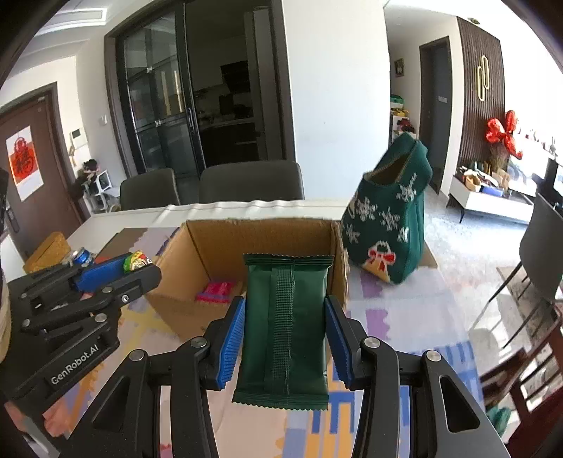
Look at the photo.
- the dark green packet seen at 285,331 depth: 106 millimeters
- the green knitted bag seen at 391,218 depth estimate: 321 millimeters
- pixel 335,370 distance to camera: 265 millimeters
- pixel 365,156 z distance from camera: 1252 millimeters
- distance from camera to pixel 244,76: 2640 millimeters
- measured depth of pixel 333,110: 1102 millimeters
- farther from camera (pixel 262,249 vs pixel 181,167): pixel 181,167
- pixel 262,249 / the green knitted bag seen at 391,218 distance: 213 millimeters
